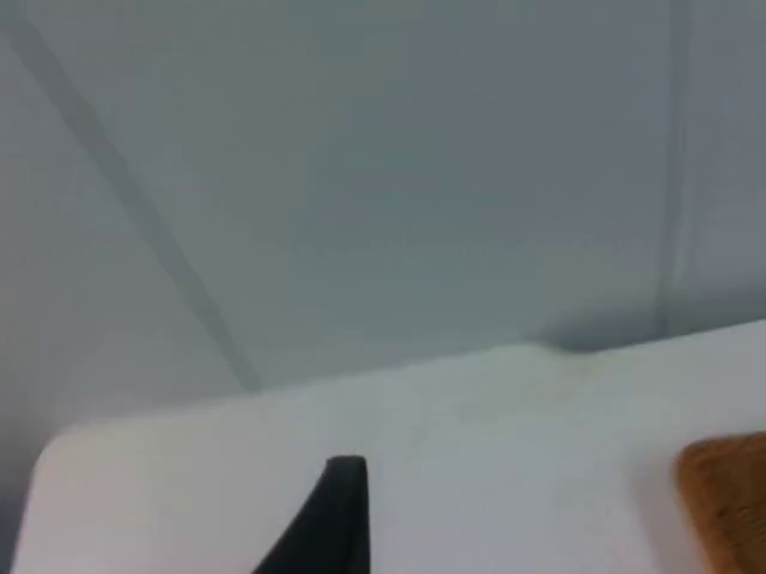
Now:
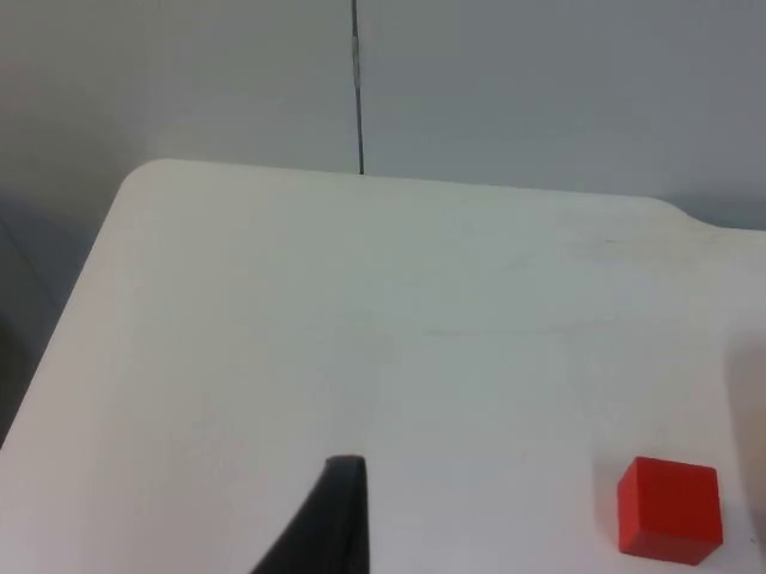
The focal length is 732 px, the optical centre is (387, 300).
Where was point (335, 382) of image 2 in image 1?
out of view
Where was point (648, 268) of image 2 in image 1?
[518, 414]
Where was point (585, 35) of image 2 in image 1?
[380, 244]
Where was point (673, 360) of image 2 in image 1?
[561, 504]
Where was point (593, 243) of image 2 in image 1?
[463, 404]
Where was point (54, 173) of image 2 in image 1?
out of view
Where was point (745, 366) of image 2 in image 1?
[627, 489]
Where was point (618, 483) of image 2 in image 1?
out of view
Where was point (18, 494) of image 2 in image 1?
out of view
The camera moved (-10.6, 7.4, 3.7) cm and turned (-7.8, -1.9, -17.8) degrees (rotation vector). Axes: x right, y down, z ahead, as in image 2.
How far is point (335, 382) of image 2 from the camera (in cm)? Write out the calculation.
In image 1: out of view, so can't triangulate
Depth by eye ≈ 54.9 cm
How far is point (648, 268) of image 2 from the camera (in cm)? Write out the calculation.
In image 1: (518, 414)
Lens distortion: small
Without the rotation = (518, 414) rotated by (7.8, 1.9, 17.8) degrees = (515, 353)
Parallax in x = 515 - 648 = -133 px
Pixels from centre = 515 - 387 = 128 px
Depth = (focal length * move right - pixels from centre * move ahead) / parallax = (732 * (-10.6) - 128 * 3.7) / (-133) = (-7759.2 - 473.6) / (-133) = -8232.8 / (-133) = 61.9 cm
